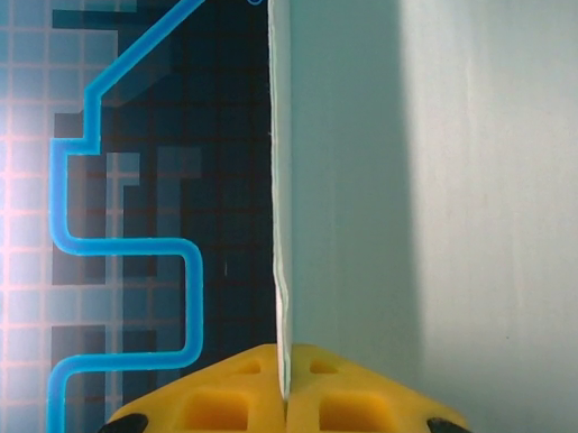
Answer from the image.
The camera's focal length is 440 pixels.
Next, the distance between the point at (7,306) and the point at (146,0). Answer in meters.
Answer: 0.343 m
How far back from the lens is the point at (37,254) in meters?
Answer: 0.430 m
How far off is the point at (6,295) from the point at (172,315) in meters?
Answer: 0.164 m
